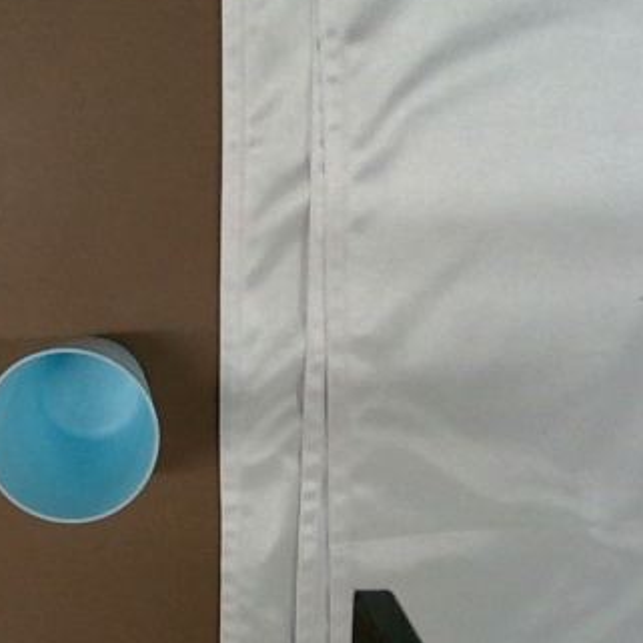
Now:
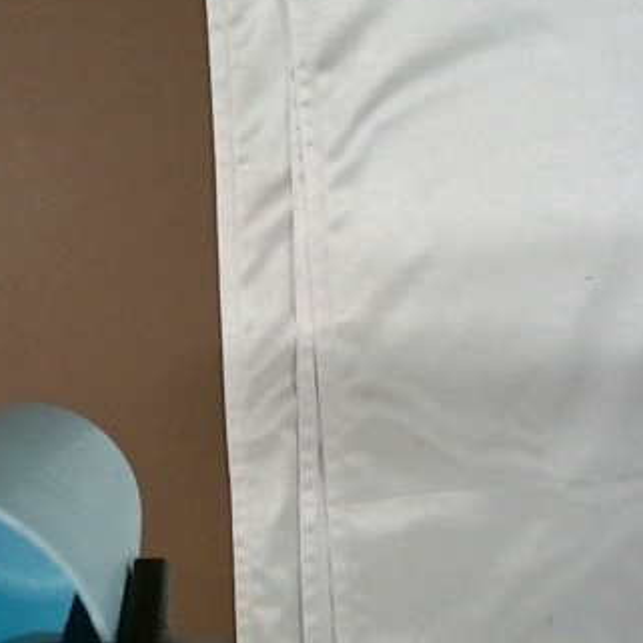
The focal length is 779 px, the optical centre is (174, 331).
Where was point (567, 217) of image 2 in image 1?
[624, 227]
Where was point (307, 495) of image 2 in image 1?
[307, 529]
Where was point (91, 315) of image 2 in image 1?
[69, 314]
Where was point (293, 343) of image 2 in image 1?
[301, 357]
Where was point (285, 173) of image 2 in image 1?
[303, 160]
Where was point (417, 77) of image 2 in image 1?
[464, 54]
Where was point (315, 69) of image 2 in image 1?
[345, 38]
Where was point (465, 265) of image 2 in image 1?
[504, 277]
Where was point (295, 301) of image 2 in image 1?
[306, 309]
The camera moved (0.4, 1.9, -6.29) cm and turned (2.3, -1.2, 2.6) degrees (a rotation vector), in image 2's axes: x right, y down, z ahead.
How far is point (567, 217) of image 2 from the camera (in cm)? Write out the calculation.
Same point in image 1: (624, 227)
Lens distortion: small
Corrected for the turn = (624, 227) rotated by (-2.3, 1.2, -2.6) degrees = (639, 237)
Parallax in x = 639 - 567 = 72 px
Pixels from centre = 639 - 174 = 465 px
Depth = (focal length × move right - pixels from centre × move ahead) / parallax = (779 × 0.4 - 465 × (-6.29)) / 72 = (311.6 - (-2924.85)) / 72 = 3236.45 / 72 = 45.0 cm
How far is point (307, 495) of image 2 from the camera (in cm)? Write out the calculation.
Same point in image 1: (307, 529)
Lens distortion: small
Corrected for the turn = (307, 529) rotated by (-2.3, 1.2, -2.6) degrees = (335, 557)
Parallax in y = 557 - 495 = 62 px
Pixels from centre = 557 - 331 = 226 px
Depth = (focal length × move down - pixels from centre × move ahead) / parallax = (779 × 1.9 - 226 × (-6.29)) / 62 = (1480.1 - (-1421.54)) / 62 = 2901.64 / 62 = 46.8 cm
